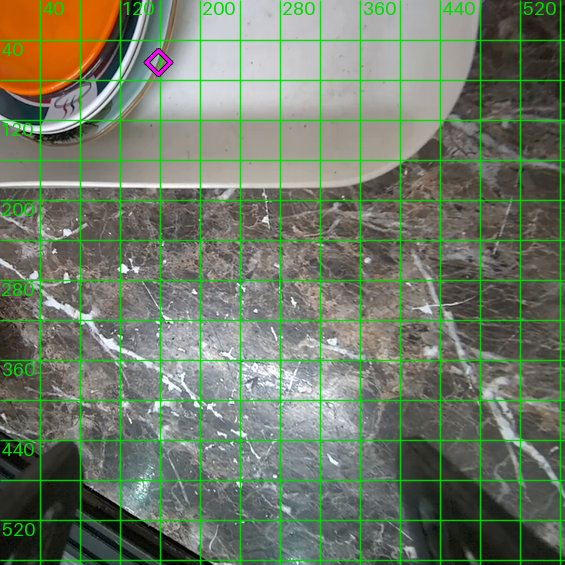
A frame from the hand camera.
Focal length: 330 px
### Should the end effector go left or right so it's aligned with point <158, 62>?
left

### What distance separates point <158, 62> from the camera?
0.215 metres

